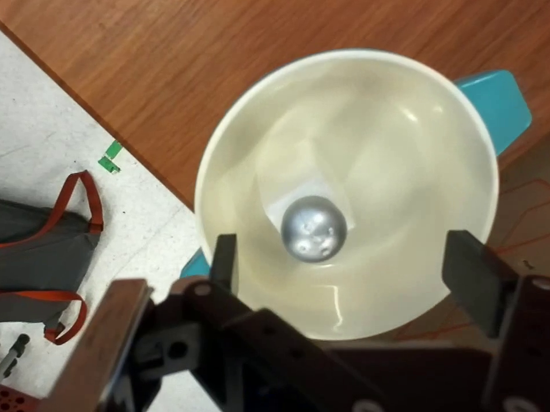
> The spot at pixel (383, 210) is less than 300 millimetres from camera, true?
yes
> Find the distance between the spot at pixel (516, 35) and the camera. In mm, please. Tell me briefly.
212 millimetres from the camera.
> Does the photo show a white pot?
yes
